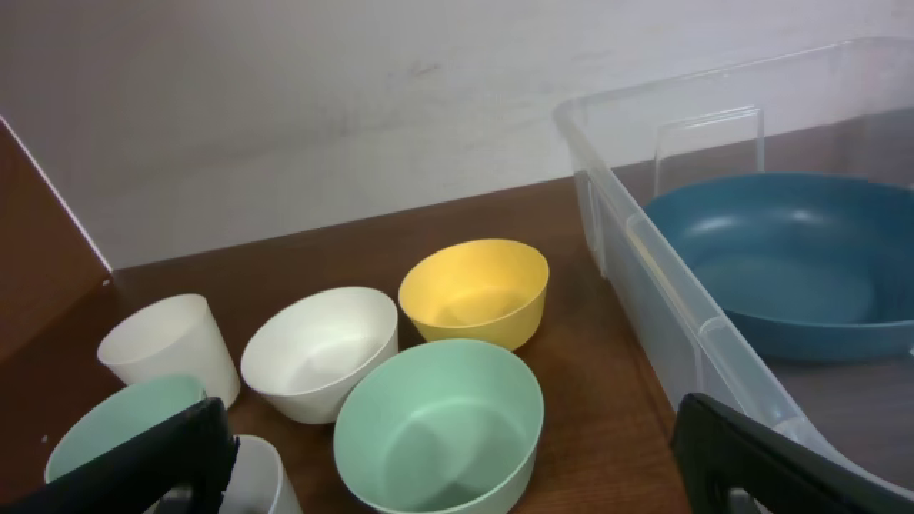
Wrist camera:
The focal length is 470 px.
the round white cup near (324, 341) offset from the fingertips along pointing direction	25.0 cm.
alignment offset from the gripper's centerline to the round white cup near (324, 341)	Left 11.3 cm, down 16.5 cm.
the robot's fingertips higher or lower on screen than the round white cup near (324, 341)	Lower.
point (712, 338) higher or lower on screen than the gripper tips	Higher.
